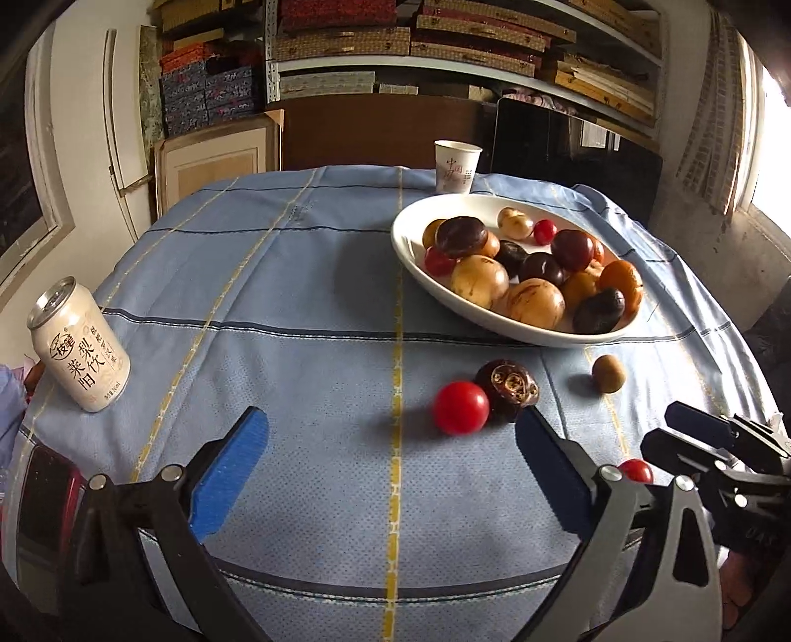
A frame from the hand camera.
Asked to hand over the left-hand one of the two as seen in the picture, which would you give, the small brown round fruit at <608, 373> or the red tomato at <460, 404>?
the red tomato
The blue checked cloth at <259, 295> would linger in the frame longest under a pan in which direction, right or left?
left
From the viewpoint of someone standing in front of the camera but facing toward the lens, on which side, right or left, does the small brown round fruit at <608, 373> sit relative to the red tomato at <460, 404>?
left
